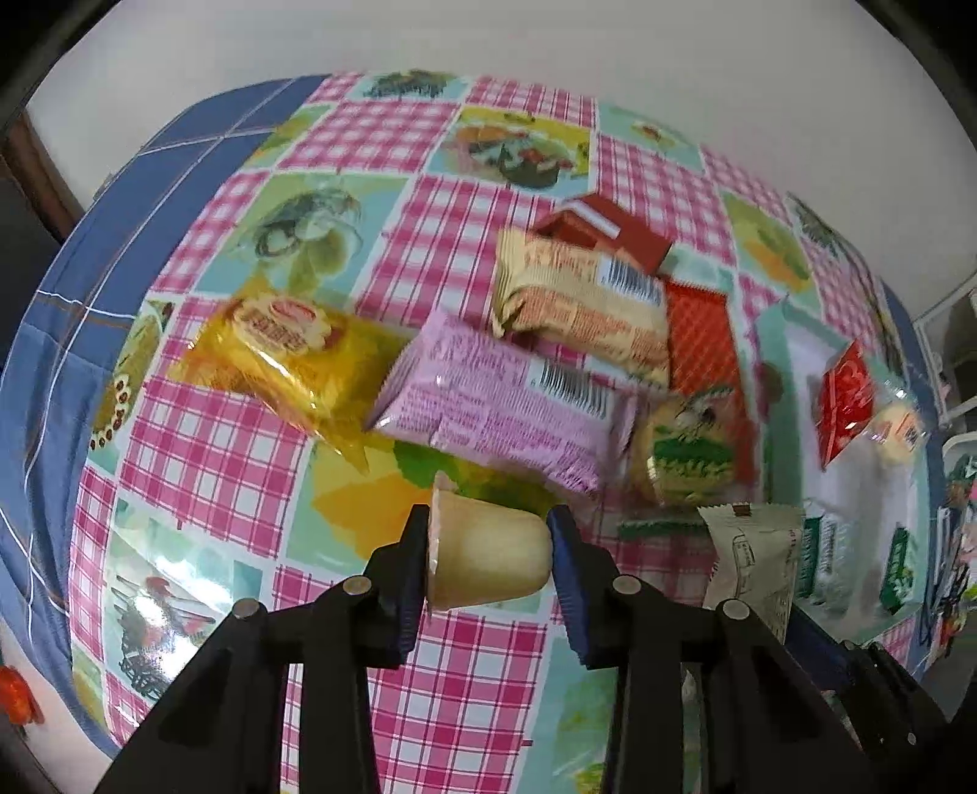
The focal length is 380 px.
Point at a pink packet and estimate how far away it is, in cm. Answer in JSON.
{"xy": [463, 393], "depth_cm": 13.0}
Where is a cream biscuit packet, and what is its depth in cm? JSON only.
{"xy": [585, 298], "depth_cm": 15.6}
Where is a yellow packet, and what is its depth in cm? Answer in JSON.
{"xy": [317, 362], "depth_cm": 12.5}
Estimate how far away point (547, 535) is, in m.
0.11
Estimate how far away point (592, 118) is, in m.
0.26
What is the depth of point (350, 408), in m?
0.13
